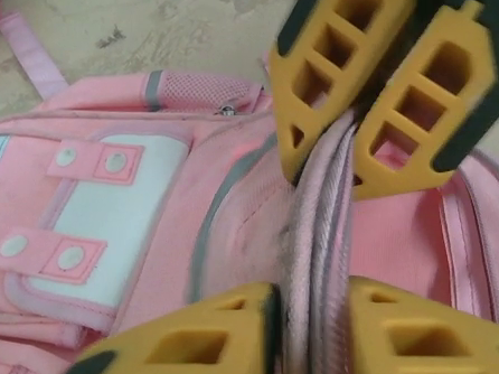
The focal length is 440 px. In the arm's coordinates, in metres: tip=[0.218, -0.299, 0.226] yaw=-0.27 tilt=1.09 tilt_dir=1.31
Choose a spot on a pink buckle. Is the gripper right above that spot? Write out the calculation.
Pink buckle: at (47, 254)
Spot straight below the gripper: (303, 296)
Offset right in the image ≈ -0.136 m
Offset up in the image ≈ 0.056 m
Image right, in the arm's axes = (cos(yaw), sin(yaw)) = (cos(-0.27), sin(-0.27)) = (0.964, -0.267)
Image up, in the arm's axes = (-sin(yaw), cos(yaw)) = (0.267, 0.964)
Move = offset right × image right + offset up × image up = -0.136 × (0.964, -0.267) + 0.056 × (0.267, 0.964) = (-0.116, 0.090) m
New position = tip + move = (0.218, -0.299) + (-0.116, 0.090) = (0.102, -0.209) m
Distance to move = √((-0.116)² + 0.090²) = 0.147 m
Lined up (within 0.02 m)? 0.147 ≥ 0.02, so no
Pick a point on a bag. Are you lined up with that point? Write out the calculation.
Bag: at (119, 204)
Spot straight below the gripper: (303, 296)
Offset right in the image ≈ -0.104 m
Offset up in the image ≈ 0.084 m
Image right, in the arm's axes = (cos(yaw), sin(yaw)) = (cos(-0.27), sin(-0.27)) = (0.964, -0.267)
Image up, in the arm's axes = (-sin(yaw), cos(yaw)) = (0.267, 0.964)
Move = offset right × image right + offset up × image up = -0.104 × (0.964, -0.267) + 0.084 × (0.267, 0.964) = (-0.078, 0.109) m
New position = tip + move = (0.218, -0.299) + (-0.078, 0.109) = (0.140, -0.190) m
Distance to move = √((-0.078)² + 0.109²) = 0.134 m
Lined up (within 0.02 m)? 0.134 ≥ 0.02, so no
